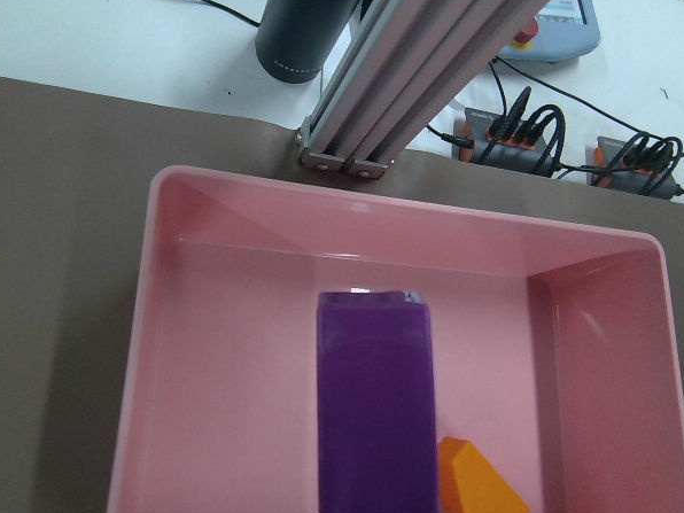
Input: Quick one: how much further out is the surface at column 101, row 164 than the surface at column 145, row 255?
Output: 4.2 in
Input: What depth does the camera see the surface at column 165, row 262 at?
Output: 13.4 in
Input: Give me the depth of the surface at column 393, row 432.
Output: 5.5 in
Input: Distance of the surface at column 552, row 26 from the lens?
Output: 24.6 in
Input: Find the real distance, not the image one, between the surface at column 101, row 164 and the surface at column 393, row 432.
Output: 11.7 in
Input: need distance the surface at column 165, row 262 to the surface at column 1, row 63
Output: 10.7 in
Input: How far do you reckon the surface at column 552, row 26 is from the surface at column 269, row 94?
Output: 13.7 in
